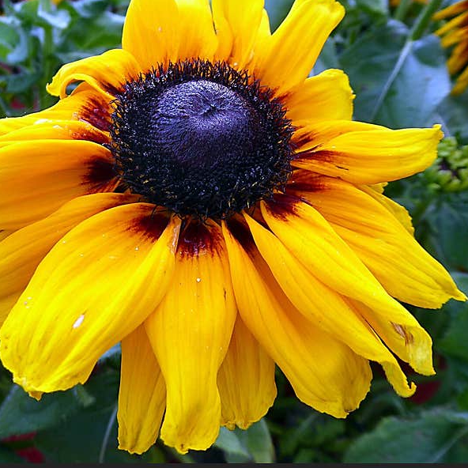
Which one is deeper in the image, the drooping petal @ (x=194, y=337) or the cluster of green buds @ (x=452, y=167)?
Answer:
The cluster of green buds.
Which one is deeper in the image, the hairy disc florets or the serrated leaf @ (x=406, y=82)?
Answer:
The serrated leaf.
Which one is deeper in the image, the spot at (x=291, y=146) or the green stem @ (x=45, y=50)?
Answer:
The green stem @ (x=45, y=50).
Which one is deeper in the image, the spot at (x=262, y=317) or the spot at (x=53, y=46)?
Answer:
The spot at (x=53, y=46).
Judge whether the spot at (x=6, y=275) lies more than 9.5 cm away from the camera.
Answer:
Yes.
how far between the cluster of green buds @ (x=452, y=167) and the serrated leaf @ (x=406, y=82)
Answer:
2.4 cm.
